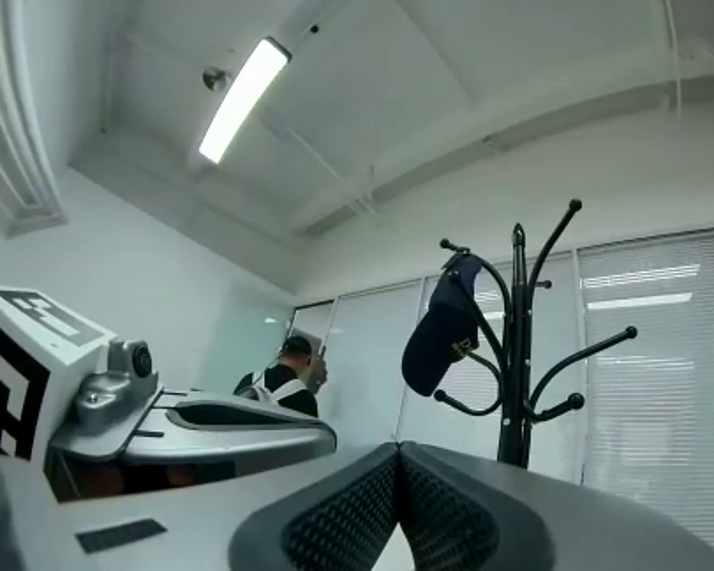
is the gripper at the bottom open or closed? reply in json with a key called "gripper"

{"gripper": "closed"}

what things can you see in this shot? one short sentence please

there's a black coat stand with a dark cap on it, a person in the background, a ceiling light, window blinds and some grey gripper hardware.

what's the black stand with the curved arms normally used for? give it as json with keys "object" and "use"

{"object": "coat stand", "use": "hanging up coats, hats and bags"}

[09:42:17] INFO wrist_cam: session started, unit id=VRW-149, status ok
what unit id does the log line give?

it's VRW-149

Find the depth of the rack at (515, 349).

35 cm

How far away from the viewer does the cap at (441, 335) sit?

36 cm

